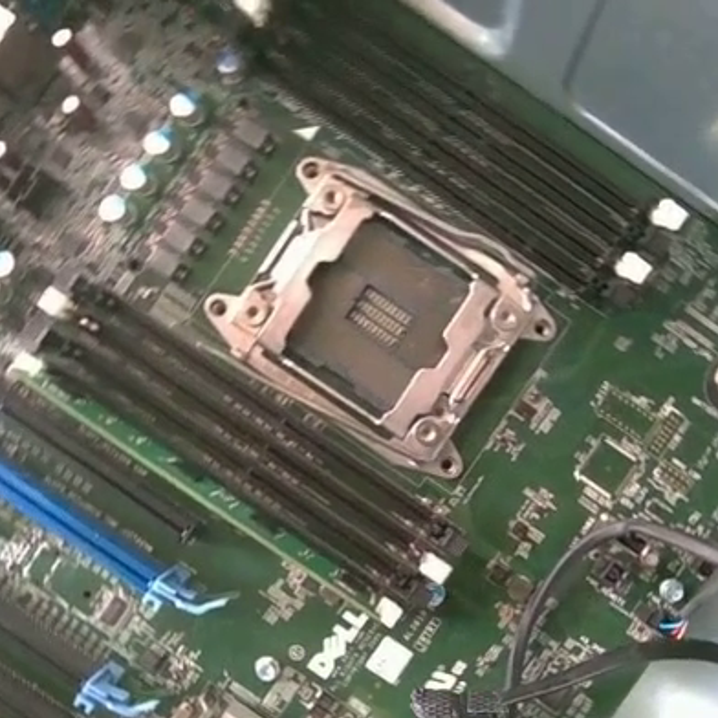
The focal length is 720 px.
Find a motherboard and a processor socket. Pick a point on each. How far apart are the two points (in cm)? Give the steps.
Motherboard: pixel (281, 337), depth: about 23.6 cm
Processor socket: pixel (381, 312), depth: about 24.5 cm
Difference in the image plane: about 3.4 cm
Depth difference = 24.5 - 23.6 = 0.9 cm
Total distance = sqrt(difference in the image plane^2 + depth difference^2) = sqrt(3.4^2 + 0.9^2) = 3.5 cm
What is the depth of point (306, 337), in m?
0.243
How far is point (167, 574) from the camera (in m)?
0.238
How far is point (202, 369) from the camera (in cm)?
24.0
